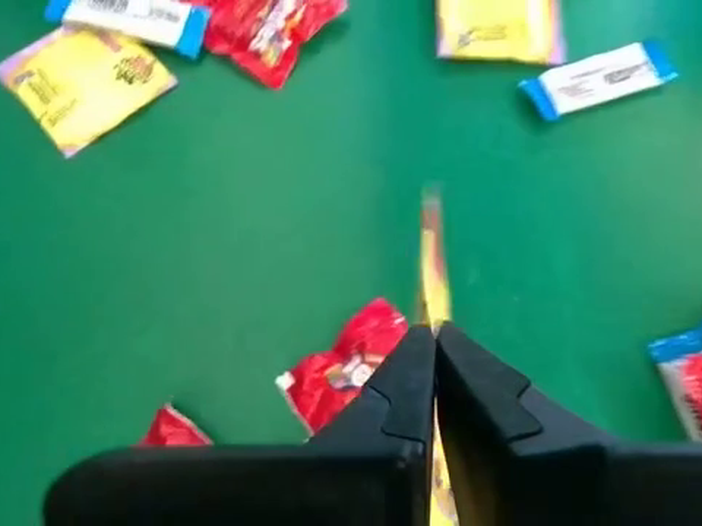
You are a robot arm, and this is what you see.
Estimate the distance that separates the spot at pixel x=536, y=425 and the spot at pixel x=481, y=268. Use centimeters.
20.4 centimeters.

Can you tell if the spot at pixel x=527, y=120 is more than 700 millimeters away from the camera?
No.

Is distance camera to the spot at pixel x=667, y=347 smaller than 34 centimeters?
Yes.

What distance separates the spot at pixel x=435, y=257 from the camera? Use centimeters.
25.9 centimeters.

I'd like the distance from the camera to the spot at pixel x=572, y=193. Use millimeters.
267 millimeters.

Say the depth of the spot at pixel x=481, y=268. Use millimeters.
257 millimeters.

